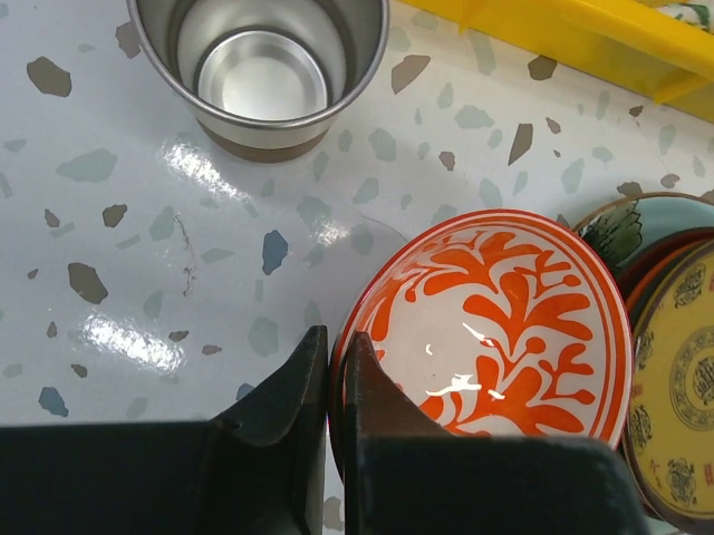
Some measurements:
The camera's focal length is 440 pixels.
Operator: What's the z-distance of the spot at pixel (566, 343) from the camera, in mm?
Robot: 170 mm
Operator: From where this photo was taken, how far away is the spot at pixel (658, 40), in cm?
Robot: 18.6 cm
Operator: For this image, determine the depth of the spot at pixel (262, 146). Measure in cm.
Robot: 16.5 cm
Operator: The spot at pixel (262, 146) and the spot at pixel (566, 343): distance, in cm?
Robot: 14.0 cm
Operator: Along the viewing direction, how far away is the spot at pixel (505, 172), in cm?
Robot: 24.0 cm
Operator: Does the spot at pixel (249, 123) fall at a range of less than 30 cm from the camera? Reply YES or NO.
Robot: YES
